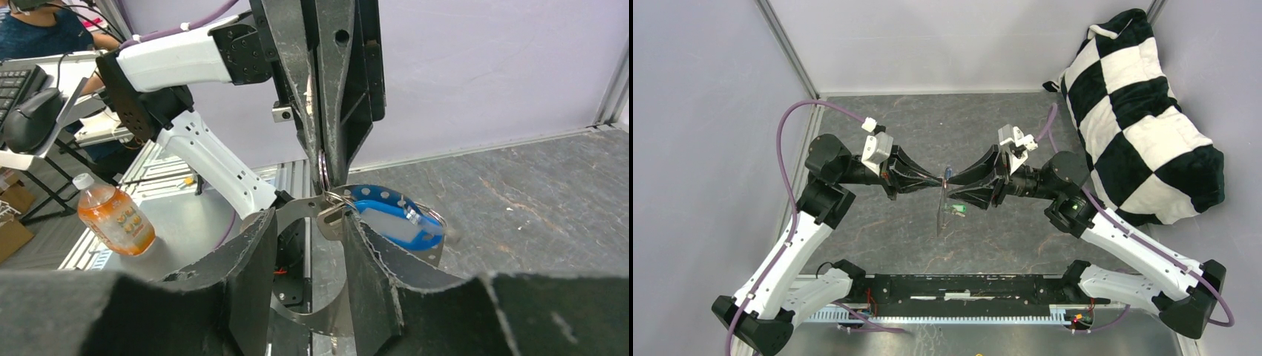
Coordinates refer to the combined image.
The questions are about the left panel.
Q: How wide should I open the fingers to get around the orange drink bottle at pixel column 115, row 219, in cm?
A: approximately 9.9 centimetres
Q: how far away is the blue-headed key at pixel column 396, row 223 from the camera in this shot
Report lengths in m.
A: approximately 0.149 metres
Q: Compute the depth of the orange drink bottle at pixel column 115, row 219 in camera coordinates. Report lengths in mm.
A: approximately 628 millimetres
